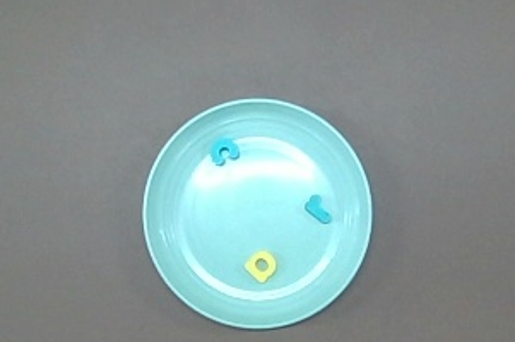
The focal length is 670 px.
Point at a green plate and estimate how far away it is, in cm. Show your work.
Pixel: (183, 264)
Endpoints: (142, 214), (372, 214)
Size in the image = 372 - 142 = 230 px
Real size ≈ 19.8 cm
Depth = focal length · real size / size in the image = 670 · 19.8 / 230 = 57.7 cm
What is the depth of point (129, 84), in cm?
58.8
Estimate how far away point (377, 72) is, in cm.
58.9
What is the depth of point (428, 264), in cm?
60.0
